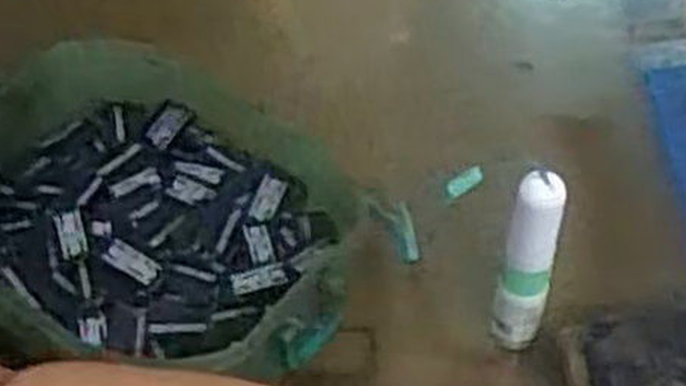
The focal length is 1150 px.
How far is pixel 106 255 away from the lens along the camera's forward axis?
17.11 inches

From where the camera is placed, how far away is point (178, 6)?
0.783m

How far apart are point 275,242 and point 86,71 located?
11.3 cm

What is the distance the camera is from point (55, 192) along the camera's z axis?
46.3 centimetres

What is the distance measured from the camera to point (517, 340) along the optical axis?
0.432 m

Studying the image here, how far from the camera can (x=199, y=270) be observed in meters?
0.439

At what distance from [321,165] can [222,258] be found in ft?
0.239

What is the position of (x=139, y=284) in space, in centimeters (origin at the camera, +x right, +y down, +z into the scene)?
(-7.6, 3.4, 43.4)

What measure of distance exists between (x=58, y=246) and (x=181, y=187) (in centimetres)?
5.5

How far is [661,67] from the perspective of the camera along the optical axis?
1.544ft

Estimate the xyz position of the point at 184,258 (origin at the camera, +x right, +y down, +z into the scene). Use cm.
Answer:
(-6.0, 2.5, 44.1)

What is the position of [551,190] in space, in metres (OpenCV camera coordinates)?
(0.069, -0.001, 0.377)

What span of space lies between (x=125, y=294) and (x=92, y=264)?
0.055 ft

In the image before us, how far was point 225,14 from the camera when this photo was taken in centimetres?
76.7

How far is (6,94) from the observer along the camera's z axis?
1.596 feet

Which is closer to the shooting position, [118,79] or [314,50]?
[118,79]

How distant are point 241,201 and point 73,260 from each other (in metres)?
0.070

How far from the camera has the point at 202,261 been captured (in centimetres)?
44.1
